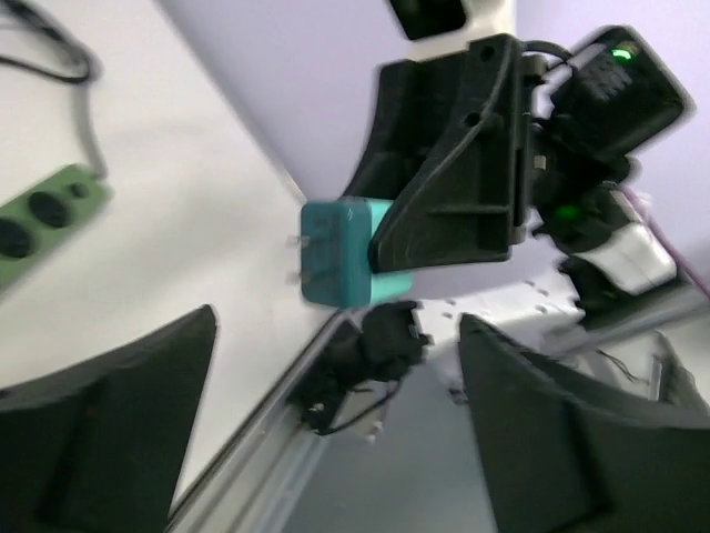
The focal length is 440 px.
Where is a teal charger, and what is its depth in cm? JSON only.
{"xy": [338, 228], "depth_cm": 16.3}
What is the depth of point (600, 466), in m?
0.06
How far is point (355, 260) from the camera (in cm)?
16.3
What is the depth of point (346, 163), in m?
0.79
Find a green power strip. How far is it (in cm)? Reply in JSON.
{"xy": [48, 213], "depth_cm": 36.4}
